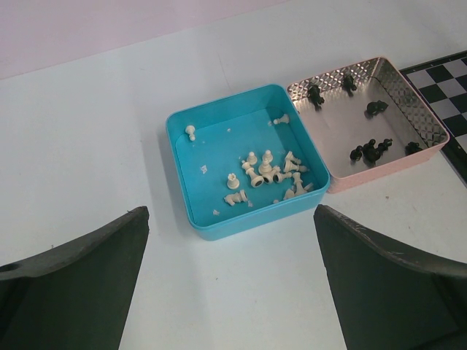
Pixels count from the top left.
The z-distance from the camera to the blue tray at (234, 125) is 462 mm.
